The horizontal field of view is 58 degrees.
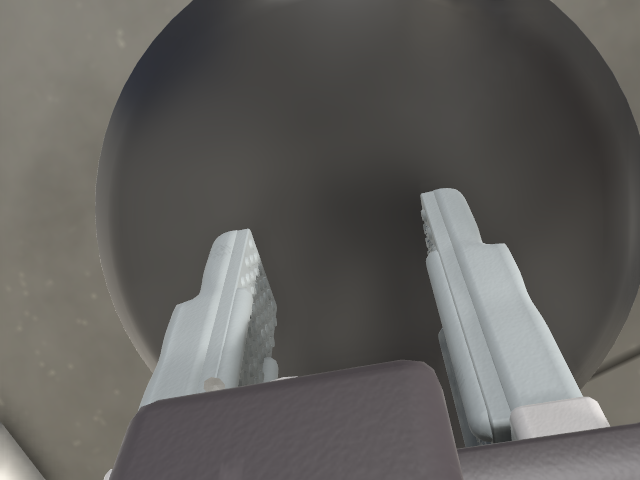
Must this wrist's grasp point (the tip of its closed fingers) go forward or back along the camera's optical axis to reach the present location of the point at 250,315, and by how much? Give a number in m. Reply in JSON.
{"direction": "back", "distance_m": 0.023}

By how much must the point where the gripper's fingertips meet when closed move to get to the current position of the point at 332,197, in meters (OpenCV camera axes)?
(-0.002, -0.020, 0.067)

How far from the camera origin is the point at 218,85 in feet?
0.76

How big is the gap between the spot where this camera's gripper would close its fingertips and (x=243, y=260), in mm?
31

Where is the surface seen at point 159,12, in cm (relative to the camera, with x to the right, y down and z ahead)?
(-16.6, -23.6, 59.5)

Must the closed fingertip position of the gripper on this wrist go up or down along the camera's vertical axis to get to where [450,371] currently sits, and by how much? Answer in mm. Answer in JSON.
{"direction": "down", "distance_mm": 25}

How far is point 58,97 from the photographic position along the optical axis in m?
0.63

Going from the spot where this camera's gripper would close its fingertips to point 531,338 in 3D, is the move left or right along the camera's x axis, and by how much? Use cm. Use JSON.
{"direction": "right", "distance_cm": 2.9}

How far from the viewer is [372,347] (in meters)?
0.24

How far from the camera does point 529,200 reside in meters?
0.22

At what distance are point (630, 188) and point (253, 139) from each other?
0.15 metres

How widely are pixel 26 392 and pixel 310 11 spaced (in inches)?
26.71

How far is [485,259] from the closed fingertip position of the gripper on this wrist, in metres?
0.05

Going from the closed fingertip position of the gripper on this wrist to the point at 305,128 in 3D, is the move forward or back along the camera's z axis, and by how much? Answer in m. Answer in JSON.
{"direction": "forward", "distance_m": 0.064}

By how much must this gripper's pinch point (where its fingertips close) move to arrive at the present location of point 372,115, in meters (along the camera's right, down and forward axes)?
(0.013, -0.051, 0.060)

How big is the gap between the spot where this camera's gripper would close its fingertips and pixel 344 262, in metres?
0.07

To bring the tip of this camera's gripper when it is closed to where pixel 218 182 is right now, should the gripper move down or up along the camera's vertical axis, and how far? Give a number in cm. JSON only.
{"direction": "up", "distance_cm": 2.7}

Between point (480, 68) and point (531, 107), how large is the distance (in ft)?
0.08

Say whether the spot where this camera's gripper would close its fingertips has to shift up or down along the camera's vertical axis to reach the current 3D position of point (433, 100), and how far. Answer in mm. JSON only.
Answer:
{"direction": "up", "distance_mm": 56}

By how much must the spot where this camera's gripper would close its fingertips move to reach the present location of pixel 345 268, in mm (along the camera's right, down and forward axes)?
(4, 8, 72)
